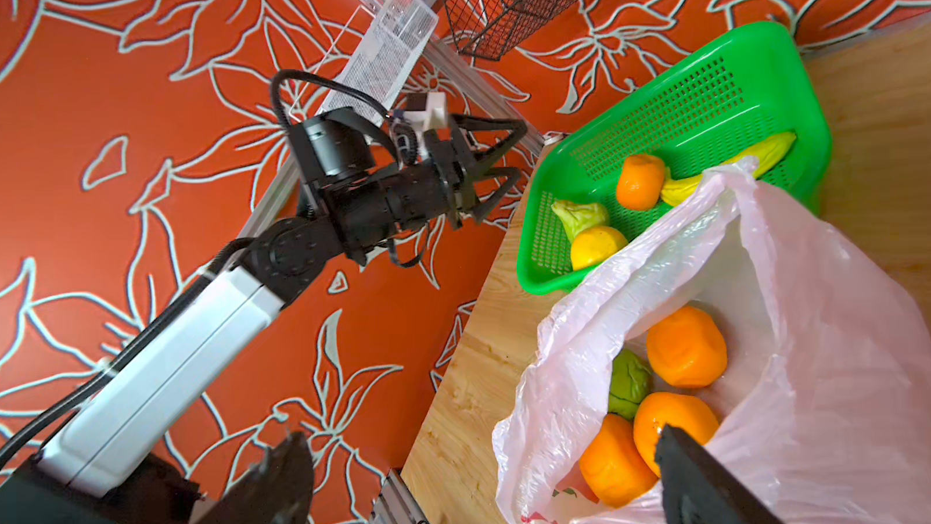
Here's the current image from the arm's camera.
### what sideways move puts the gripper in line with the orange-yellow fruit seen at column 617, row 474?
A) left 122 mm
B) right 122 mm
B

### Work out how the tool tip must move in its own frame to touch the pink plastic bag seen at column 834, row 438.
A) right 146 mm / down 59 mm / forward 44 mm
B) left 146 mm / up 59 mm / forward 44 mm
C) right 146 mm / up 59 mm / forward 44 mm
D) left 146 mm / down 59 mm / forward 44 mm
A

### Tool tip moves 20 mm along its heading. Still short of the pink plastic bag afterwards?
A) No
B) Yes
B

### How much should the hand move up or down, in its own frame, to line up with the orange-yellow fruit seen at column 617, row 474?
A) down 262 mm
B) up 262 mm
A

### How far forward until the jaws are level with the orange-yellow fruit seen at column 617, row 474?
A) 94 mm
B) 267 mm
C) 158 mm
C

